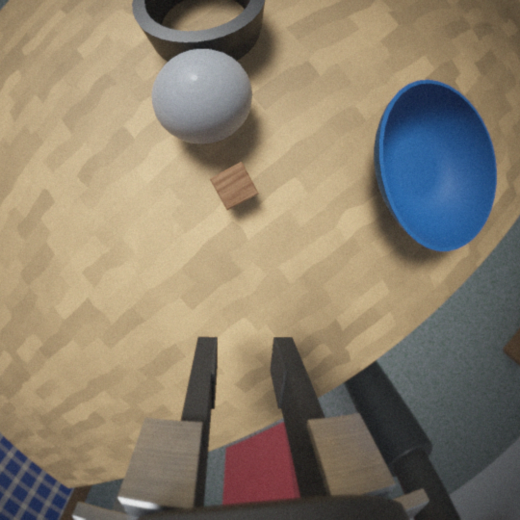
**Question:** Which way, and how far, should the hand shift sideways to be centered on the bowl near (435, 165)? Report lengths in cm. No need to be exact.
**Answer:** Approximately 18 centimetres right.

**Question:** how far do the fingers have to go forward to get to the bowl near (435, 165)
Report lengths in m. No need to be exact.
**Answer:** 0.08 metres from the fingertips.

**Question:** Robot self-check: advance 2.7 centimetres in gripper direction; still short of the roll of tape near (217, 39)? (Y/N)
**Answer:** Y.

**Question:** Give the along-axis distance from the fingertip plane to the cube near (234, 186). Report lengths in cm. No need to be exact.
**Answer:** 6 centimetres in the pointing direction.

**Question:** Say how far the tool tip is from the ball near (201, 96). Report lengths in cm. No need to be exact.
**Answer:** About 14 centimetres from the ball near (201, 96).

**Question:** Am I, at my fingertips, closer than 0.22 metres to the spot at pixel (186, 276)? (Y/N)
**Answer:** Y.

